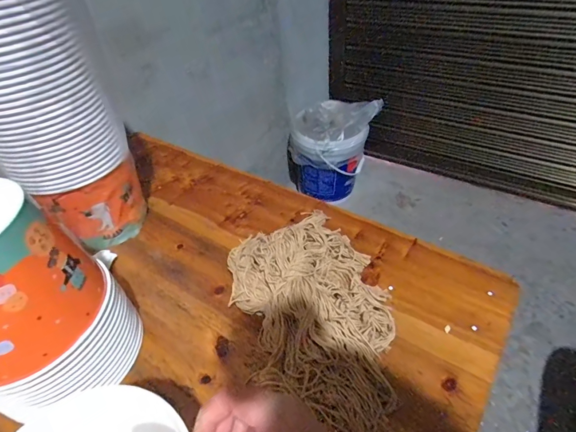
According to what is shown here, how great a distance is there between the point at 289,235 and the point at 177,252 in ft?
0.646

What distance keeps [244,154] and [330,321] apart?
3.249 feet

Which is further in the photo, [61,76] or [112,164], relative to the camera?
[112,164]

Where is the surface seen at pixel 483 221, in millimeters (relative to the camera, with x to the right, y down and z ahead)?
(813, 21, 1459)

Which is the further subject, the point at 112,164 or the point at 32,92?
the point at 112,164

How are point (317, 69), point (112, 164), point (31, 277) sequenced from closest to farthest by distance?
point (31, 277) → point (112, 164) → point (317, 69)

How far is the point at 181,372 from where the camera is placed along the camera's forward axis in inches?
16.63

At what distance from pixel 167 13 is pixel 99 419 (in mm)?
984

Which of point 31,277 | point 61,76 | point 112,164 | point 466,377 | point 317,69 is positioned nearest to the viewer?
point 31,277

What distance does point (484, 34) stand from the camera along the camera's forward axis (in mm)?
1273

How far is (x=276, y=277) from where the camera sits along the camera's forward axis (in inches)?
17.27

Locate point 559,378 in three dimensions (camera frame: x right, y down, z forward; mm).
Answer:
(771, 463, 999)

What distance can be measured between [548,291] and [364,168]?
0.845m

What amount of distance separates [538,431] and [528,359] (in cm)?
20.2

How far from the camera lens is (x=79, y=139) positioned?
18.38 inches

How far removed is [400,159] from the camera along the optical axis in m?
1.743

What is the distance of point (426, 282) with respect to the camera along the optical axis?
0.483 m

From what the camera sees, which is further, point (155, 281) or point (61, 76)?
point (155, 281)

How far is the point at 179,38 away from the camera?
999 millimetres

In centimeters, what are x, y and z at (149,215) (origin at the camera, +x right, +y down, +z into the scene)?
(-25.3, 0.0, 64.2)

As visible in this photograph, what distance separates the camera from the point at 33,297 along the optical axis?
30.8 cm

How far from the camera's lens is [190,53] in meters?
1.030

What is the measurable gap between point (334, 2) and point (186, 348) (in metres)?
1.495
